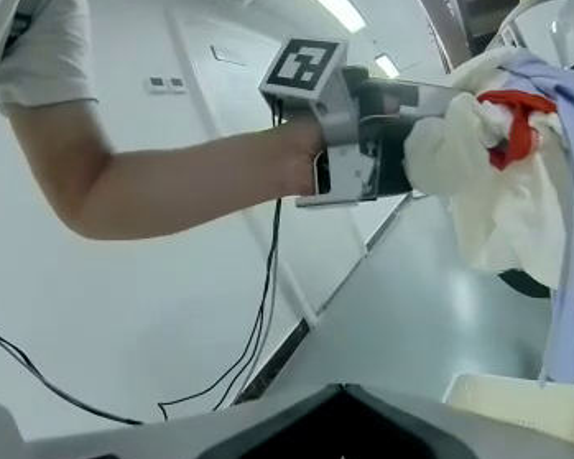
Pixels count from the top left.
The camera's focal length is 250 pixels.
(1) Would you say pixel column 392, row 259 is behind pixel column 298, row 232, depth-wise, from the camera's view? (yes/no)
Solution: Yes
(2) Need the farther of pixel column 119, row 259 and pixel column 357, row 139 from the camera.
Solution: Pixel column 119, row 259
(3) distance camera pixel column 305, row 347
Roughly is fine.
Solution: About 1.2 m
(4) What distance is pixel column 255, row 272 from the camera at? Roughly is fine.
Solution: About 1.2 m
(5) please estimate depth for pixel column 305, row 221
Roughly is fine.
Solution: About 1.7 m
(6) Could you work out the distance between pixel column 119, row 259 and pixel column 305, row 347? Roughly is fine.
Solution: About 0.9 m
(7) how far between pixel column 305, row 221 and pixel column 357, row 139
Roughly is fine.
Solution: About 1.5 m
